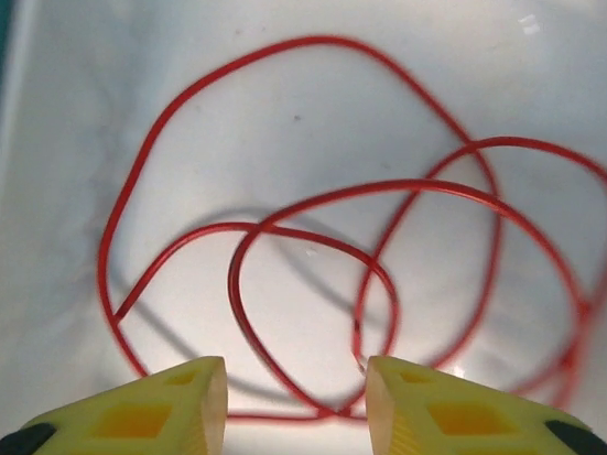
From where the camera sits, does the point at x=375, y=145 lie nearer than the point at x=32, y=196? no
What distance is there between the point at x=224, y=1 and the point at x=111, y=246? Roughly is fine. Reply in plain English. The distance is about 9 cm.
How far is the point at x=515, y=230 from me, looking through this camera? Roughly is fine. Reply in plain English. I'd say 16 cm.
